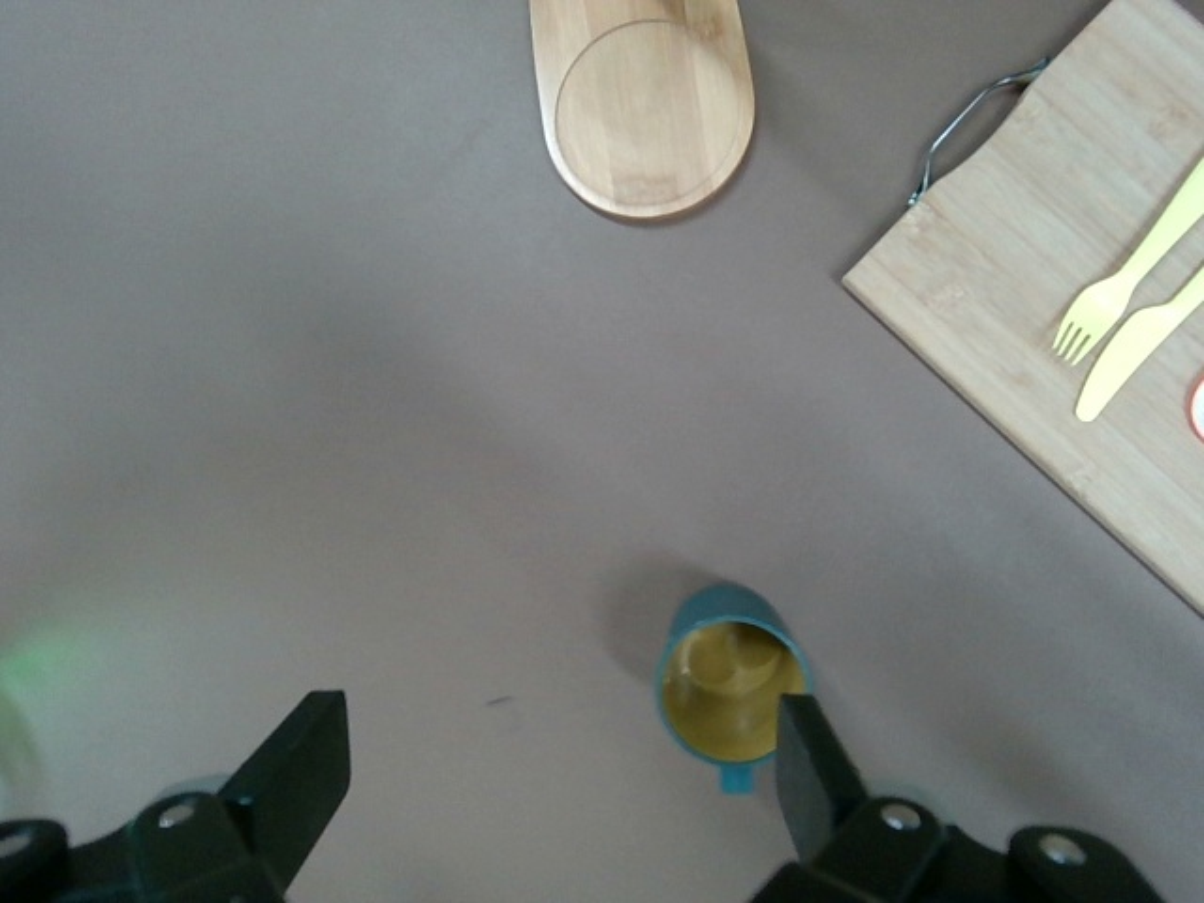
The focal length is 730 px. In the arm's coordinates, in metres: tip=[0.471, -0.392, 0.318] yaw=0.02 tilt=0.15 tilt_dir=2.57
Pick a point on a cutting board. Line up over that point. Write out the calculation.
Cutting board: pixel (646, 79)
Going straight down, the gripper lands at: (654, 550)
Gap right in the picture: about 0.000 m
Gap up in the picture: about 0.308 m
Picture right, in the arm's axes = (cos(yaw), sin(yaw)) = (cos(0.02), sin(0.02)) = (1.000, 0.020)
Picture up, in the arm's axes = (-sin(yaw), cos(yaw)) = (-0.020, 1.000)
Move = gap right * picture right + gap up * picture up = 0.000 * (1.000, 0.020) + 0.308 * (-0.020, 1.000) = (-0.006, 0.308) m
New position = tip + move = (0.471, -0.392) + (-0.006, 0.308) = (0.465, -0.084) m
Length of the move = sqrt((-0.006)^2 + 0.308^2) = 0.308 m
Lined up to begin with (within 0.02 m)? 0.308 >= 0.02, so no
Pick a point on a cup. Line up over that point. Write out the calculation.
Cup: pixel (728, 659)
Going straight down, the gripper lands at: (654, 550)
Gap right in the picture: about 0.048 m
Gap up in the picture: about -0.071 m
Picture right, in the arm's axes = (cos(yaw), sin(yaw)) = (cos(0.02), sin(0.02)) = (1.000, 0.020)
Picture up, in the arm's axes = (-sin(yaw), cos(yaw)) = (-0.020, 1.000)
Move = gap right * picture right + gap up * picture up = 0.048 * (1.000, 0.020) + (-0.071) * (-0.020, 1.000) = (0.049, -0.070) m
New position = tip + move = (0.471, -0.392) + (0.049, -0.070) = (0.520, -0.462) m
Length of the move = sqrt(0.049^2 + (-0.070)^2) = 0.085 m
Lined up to begin with (within 0.02 m)? 0.085 >= 0.02, so no
